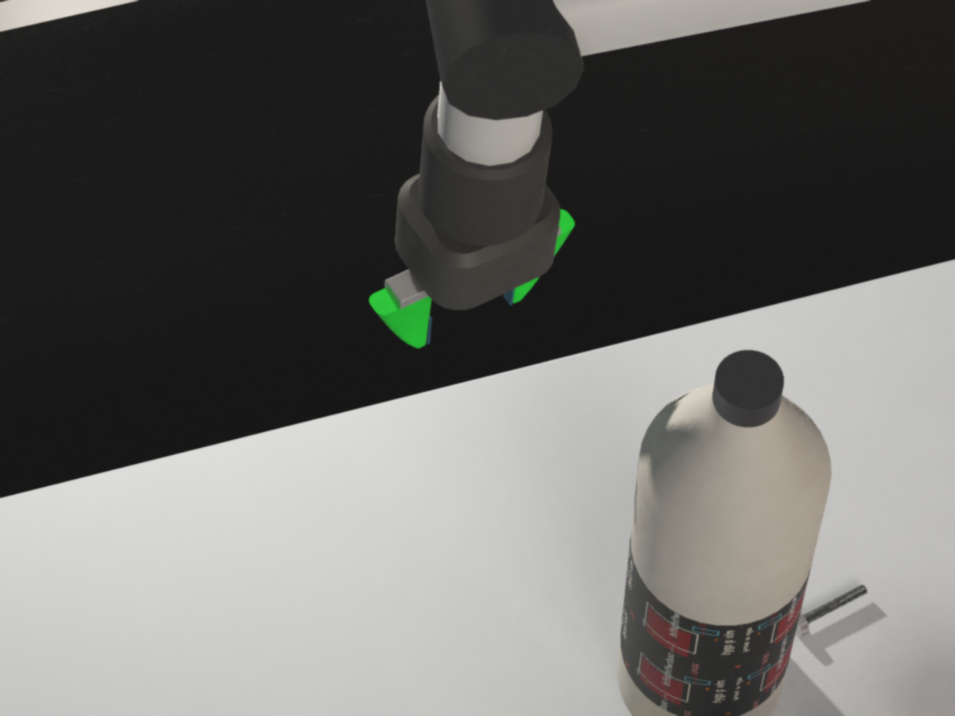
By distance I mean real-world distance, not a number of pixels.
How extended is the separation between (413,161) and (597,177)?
0.471ft

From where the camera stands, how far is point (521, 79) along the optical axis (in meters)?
1.072

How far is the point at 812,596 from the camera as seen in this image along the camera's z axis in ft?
4.742

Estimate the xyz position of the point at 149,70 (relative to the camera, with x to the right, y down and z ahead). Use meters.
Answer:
(-0.191, -0.168, 1.562)

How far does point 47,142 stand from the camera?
159.2 cm

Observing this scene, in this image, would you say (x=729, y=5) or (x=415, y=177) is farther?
(x=415, y=177)

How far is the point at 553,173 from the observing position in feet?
5.825

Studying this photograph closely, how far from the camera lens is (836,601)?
1.433 m

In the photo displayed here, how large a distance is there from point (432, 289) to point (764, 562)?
7.67 inches

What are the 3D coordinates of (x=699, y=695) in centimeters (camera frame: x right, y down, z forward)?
(11.1, 16.9, 133.9)

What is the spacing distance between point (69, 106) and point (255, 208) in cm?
18.0

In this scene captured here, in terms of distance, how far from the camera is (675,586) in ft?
4.098

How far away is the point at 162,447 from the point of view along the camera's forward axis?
1934 mm

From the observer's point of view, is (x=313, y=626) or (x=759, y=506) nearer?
(x=759, y=506)

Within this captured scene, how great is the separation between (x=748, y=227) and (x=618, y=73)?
0.247 metres

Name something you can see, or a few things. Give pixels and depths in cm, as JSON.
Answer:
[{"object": "bottle", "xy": [721, 546], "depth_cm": 119.9}]

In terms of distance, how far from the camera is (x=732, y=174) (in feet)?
6.035

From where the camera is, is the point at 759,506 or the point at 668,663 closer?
the point at 759,506
